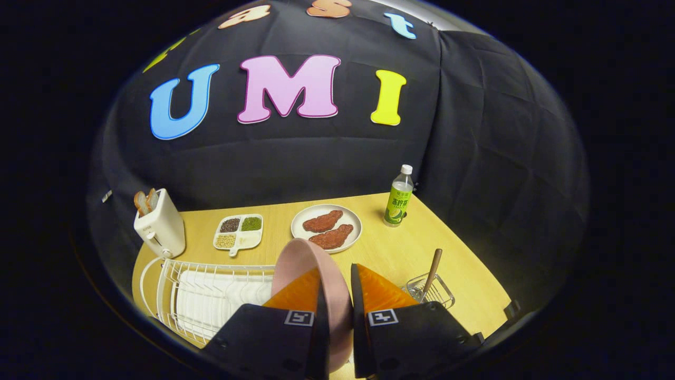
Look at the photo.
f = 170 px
**Question:** Check: the wooden table at (401, 253) nearer than 900 millimetres to camera?
[1] Yes
[2] No
**Answer:** [1] Yes

**Question:** Can you tell if the green-labelled bottle at (398, 197) is more than 200 millimetres away from the camera?
[1] No
[2] Yes
**Answer:** [2] Yes

**Question:** For the surface at (243, 301) and the surface at (206, 214), which is farther from the camera?
[1] the surface at (206, 214)
[2] the surface at (243, 301)
**Answer:** [1] the surface at (206, 214)

**Question:** Compute the depth of the spoon at (433, 271) in camera coordinates.
[1] 156 millimetres
[2] 241 millimetres
**Answer:** [2] 241 millimetres

**Question:** Say how much deeper the surface at (403, 152) sits than the surface at (255, 118).
[1] 185 millimetres
[2] 108 millimetres
[3] 315 millimetres
[4] 538 millimetres
**Answer:** [3] 315 millimetres

**Question:** closer one? the surface at (344, 263) / the surface at (410, 217)
[1] the surface at (410, 217)
[2] the surface at (344, 263)
**Answer:** [2] the surface at (344, 263)

